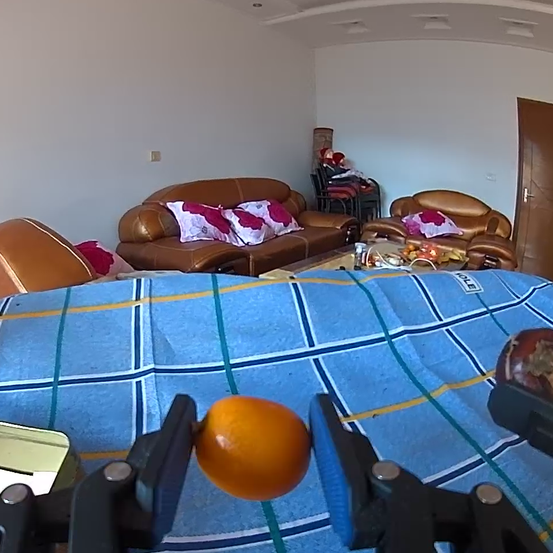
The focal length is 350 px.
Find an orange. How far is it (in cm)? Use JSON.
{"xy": [250, 443], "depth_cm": 10.0}
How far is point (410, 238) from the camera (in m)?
2.858
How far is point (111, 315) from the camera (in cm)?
31.8
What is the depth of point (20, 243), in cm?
104.2
